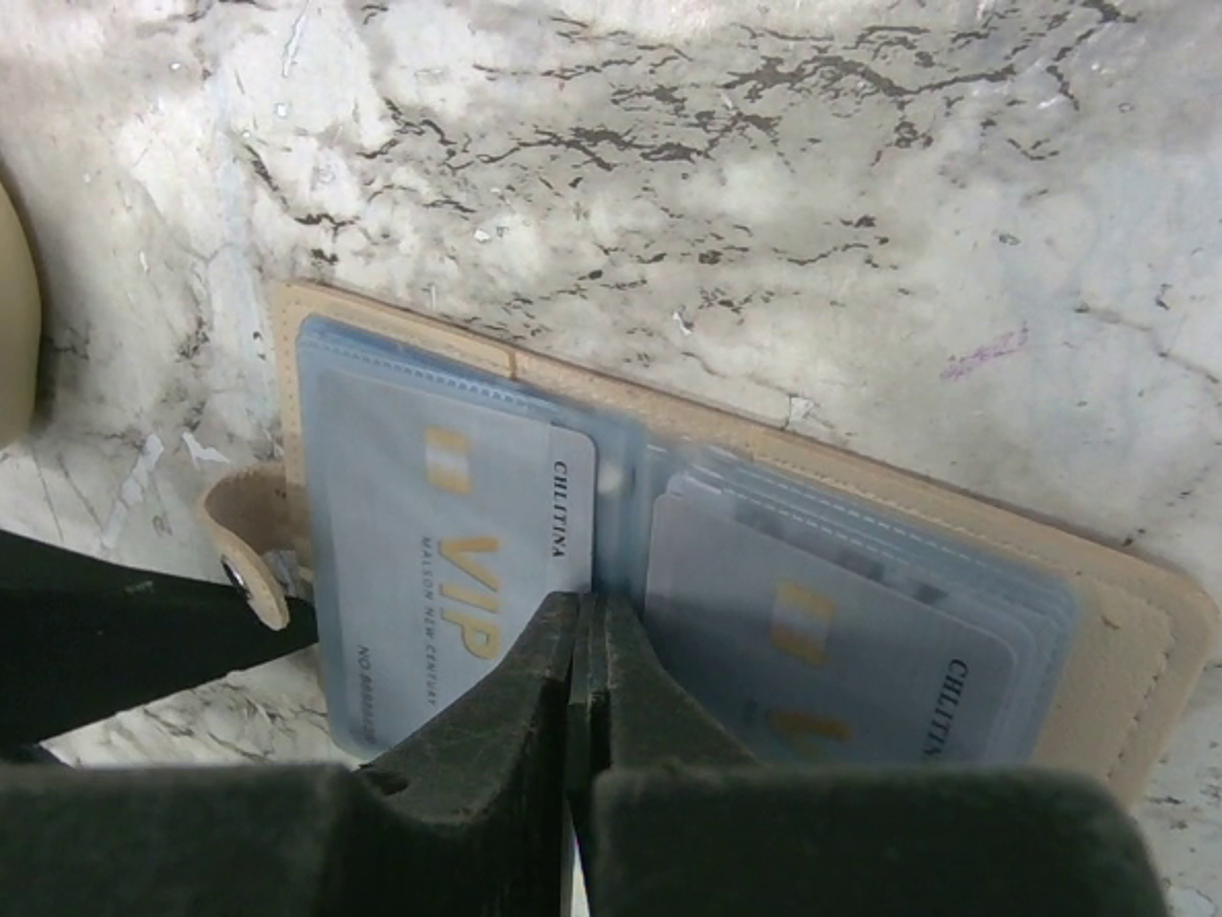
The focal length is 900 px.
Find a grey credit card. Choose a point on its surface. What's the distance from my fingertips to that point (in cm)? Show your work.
Where the fingertips would meet: at (587, 611), depth ≈ 14.9 cm
Grey credit card: at (837, 670), depth ≈ 12.4 cm
Forward = object depth - fingertip depth = 12.4 - 14.9 = -2.5 cm
Right of the fingertips ≈ 3.6 cm
Down from the fingertips ≈ 0.5 cm
Straight-line distance = √(forward² + right² + down²) = √((-2.5)² + 3.6² + 0.5²) = 4.4 cm
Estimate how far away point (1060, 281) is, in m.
0.097
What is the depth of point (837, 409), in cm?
11.8
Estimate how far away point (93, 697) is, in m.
0.190
